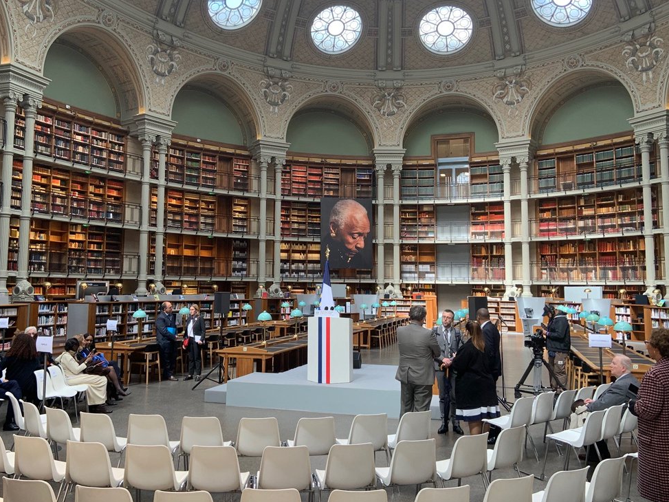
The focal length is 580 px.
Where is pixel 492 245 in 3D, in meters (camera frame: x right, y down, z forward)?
(6.08, -0.24, 22.58)

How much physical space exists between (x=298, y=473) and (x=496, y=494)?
128cm

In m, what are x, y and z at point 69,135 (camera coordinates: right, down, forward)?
(-7.66, -3.33, 16.18)

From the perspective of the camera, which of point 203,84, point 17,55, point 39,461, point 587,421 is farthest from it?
point 203,84

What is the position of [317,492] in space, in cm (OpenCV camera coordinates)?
(-12, 173, 420)

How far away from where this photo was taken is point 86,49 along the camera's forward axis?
1697 cm

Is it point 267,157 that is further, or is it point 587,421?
point 267,157

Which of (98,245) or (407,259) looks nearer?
(98,245)

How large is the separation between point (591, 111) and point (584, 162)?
6.34ft

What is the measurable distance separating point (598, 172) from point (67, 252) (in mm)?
17557

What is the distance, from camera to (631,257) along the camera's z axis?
19.6 metres

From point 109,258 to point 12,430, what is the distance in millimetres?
11249

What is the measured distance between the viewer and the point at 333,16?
834 inches

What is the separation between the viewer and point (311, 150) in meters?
23.2

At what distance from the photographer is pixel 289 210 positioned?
22.4 meters

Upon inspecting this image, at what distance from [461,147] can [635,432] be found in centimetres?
1778

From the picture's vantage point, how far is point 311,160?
2286 cm

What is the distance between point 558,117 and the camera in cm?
2189

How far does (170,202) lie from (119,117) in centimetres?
322

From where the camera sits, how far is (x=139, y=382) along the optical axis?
33.2 ft

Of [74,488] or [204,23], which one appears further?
[204,23]

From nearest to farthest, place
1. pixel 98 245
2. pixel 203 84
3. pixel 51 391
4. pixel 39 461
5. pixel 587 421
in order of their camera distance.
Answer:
1. pixel 39 461
2. pixel 587 421
3. pixel 51 391
4. pixel 98 245
5. pixel 203 84

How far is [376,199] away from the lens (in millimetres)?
22886
